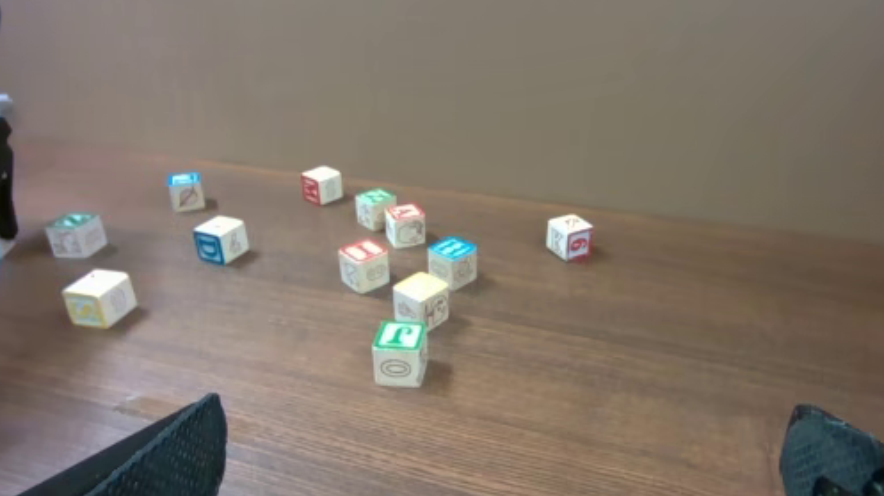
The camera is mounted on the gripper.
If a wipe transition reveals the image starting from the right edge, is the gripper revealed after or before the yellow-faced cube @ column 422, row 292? before
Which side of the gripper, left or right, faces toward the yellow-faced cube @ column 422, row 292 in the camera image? left
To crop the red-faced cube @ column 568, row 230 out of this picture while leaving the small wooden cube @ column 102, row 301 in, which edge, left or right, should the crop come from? right
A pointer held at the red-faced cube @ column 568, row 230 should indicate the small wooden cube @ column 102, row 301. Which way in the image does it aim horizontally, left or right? left
